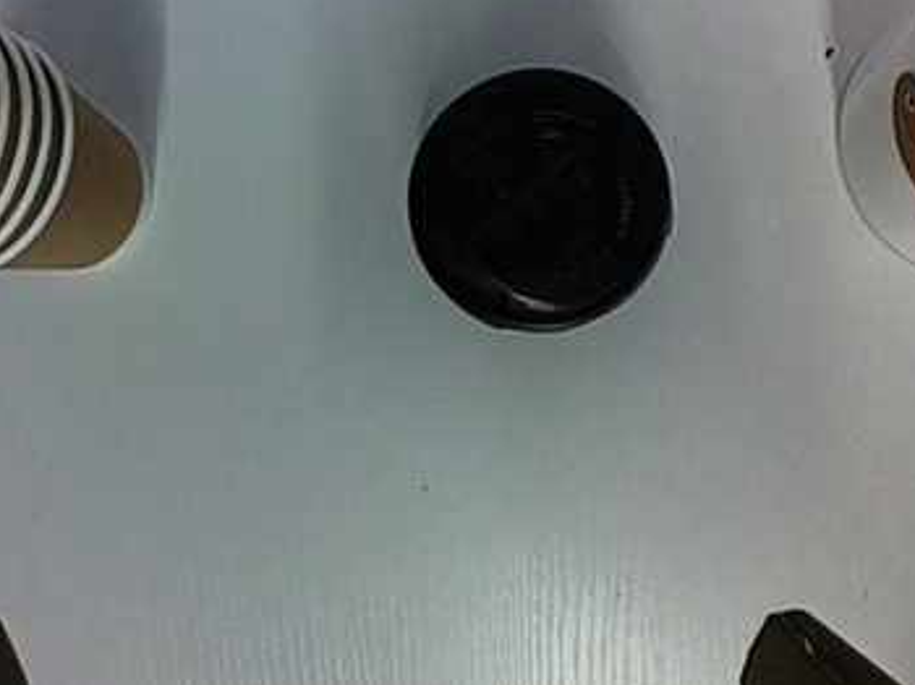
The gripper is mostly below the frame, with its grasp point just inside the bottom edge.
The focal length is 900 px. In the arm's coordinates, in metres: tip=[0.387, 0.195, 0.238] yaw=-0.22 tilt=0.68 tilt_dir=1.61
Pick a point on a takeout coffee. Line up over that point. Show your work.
Takeout coffee: at (537, 200)
Spot straight below the gripper: (518, 481)
Offset right in the image: about 0.012 m
Offset up in the image: about 0.096 m
Image right, in the arm's axes = (cos(yaw), sin(yaw)) = (cos(-0.22), sin(-0.22)) = (0.976, -0.218)
Image up, in the arm's axes = (-sin(yaw), cos(yaw)) = (0.218, 0.976)
Move = offset right * image right + offset up * image up = 0.012 * (0.976, -0.218) + 0.096 * (0.218, 0.976) = (0.033, 0.091) m
New position = tip + move = (0.387, 0.195) + (0.033, 0.091) = (0.420, 0.286) m
Length of the move = sqrt(0.033^2 + 0.091^2) = 0.097 m
Lined up before moving (within 0.02 m)? 0.097 >= 0.02, so no
